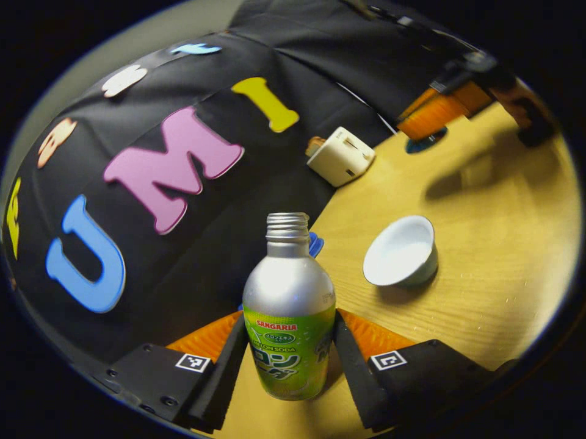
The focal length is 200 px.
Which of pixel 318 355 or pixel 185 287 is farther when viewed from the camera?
pixel 185 287

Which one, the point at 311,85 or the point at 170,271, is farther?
the point at 311,85

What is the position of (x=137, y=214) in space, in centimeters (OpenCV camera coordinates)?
(-42.4, -1.9, 41.2)

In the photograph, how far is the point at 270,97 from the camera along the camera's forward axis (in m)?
0.611

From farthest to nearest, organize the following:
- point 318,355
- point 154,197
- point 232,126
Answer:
point 232,126, point 154,197, point 318,355

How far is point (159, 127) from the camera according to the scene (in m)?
0.453

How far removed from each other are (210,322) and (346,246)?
0.472 meters

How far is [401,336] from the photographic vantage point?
84mm

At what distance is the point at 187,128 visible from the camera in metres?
0.494

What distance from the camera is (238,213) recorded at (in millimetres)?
553

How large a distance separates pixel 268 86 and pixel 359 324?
851 millimetres

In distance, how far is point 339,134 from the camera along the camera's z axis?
1.837 feet

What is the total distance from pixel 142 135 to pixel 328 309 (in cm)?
69.4

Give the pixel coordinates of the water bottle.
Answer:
[289,316]

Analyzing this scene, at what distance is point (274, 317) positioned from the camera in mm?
98

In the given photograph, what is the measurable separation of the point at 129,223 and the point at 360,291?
0.571m

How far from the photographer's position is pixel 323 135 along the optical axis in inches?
25.67

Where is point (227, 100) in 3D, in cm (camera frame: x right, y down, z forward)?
(-23.8, -50.5, 56.9)
